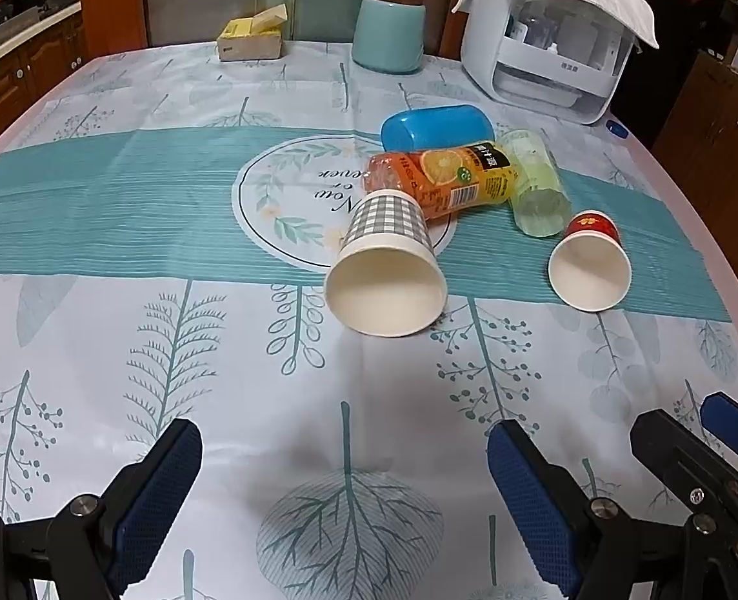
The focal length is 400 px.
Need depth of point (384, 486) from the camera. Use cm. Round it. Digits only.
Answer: 20
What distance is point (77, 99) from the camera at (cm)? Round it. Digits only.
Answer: 44
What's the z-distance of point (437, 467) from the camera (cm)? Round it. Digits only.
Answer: 21
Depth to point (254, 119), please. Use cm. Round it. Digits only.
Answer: 41
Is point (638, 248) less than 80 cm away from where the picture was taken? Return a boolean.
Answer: true
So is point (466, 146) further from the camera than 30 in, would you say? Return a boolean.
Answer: false
